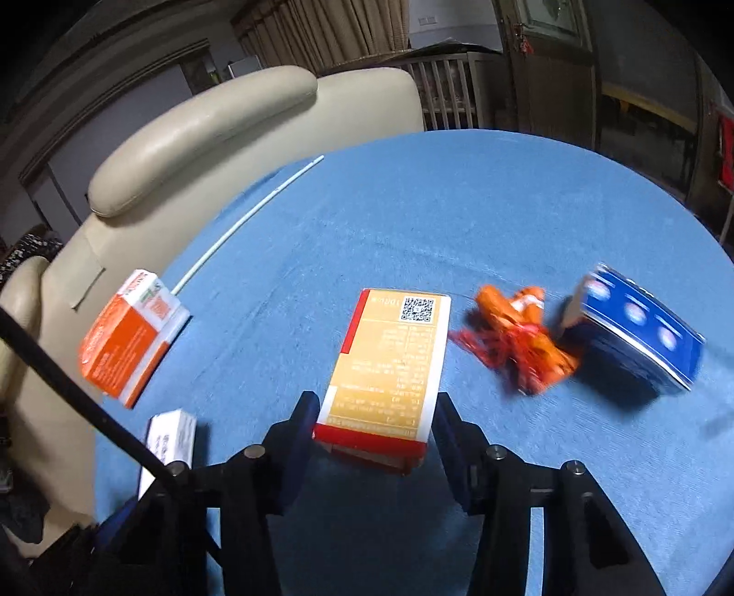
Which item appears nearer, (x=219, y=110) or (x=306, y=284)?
(x=306, y=284)

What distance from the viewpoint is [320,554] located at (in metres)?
0.108

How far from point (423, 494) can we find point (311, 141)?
64.0 cm

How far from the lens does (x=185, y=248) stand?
0.407 m

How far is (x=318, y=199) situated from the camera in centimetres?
36.1

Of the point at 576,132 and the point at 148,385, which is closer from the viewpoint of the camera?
the point at 148,385

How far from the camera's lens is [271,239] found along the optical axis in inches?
12.61

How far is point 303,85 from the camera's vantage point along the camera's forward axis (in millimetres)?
414

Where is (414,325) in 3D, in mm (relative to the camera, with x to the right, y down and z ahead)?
(20, 1, 131)

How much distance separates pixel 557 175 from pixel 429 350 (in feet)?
1.119

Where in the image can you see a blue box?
[638, 329]

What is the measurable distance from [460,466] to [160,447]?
16.8 cm

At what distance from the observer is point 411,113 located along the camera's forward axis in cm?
64.8

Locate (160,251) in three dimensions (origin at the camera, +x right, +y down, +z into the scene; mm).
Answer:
(-385, -132, 398)

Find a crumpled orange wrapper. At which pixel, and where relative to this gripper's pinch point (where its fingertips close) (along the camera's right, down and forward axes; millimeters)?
(513,339), offset (73, -28, 5)

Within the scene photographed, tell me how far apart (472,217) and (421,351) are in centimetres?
18.9

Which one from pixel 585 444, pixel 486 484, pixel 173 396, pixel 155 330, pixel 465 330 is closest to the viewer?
pixel 486 484

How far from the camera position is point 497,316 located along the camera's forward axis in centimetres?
14.5

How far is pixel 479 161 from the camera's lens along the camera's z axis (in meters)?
0.338
